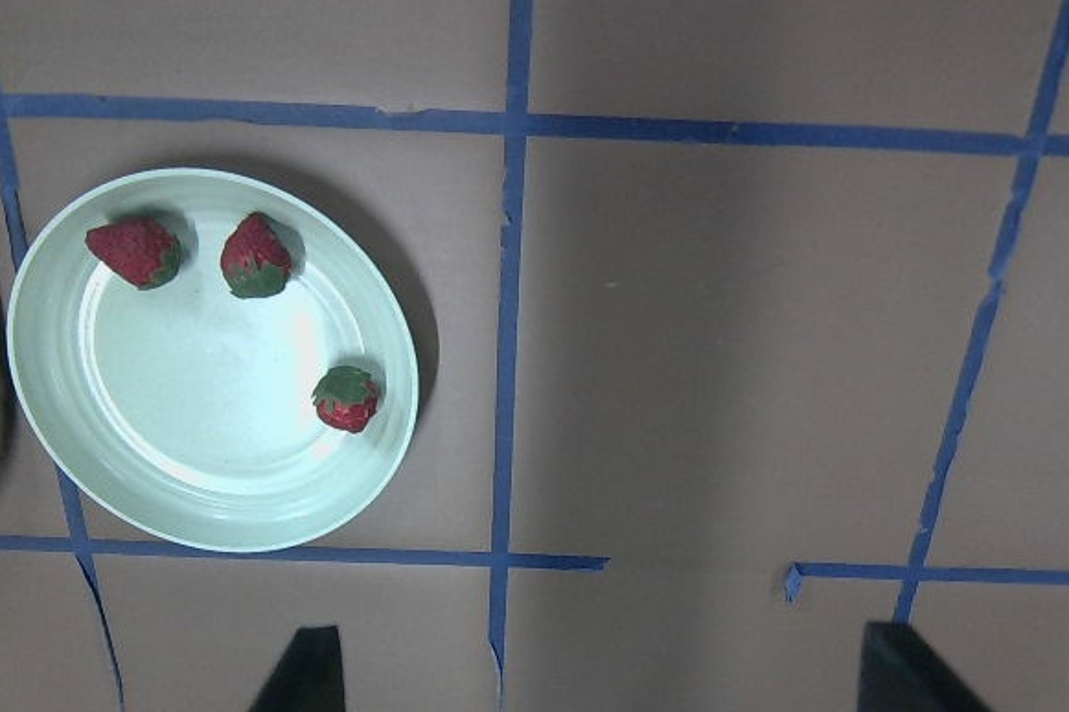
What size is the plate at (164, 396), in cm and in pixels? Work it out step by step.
Physical size ≈ 19.3 cm
Opposite edges: (63, 211), (361, 509)
Apparent size = sqrt((361 - 63)^2 + (509 - 211)^2) = 421 px
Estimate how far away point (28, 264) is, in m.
0.391
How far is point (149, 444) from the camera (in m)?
0.448
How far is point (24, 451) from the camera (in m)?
0.459
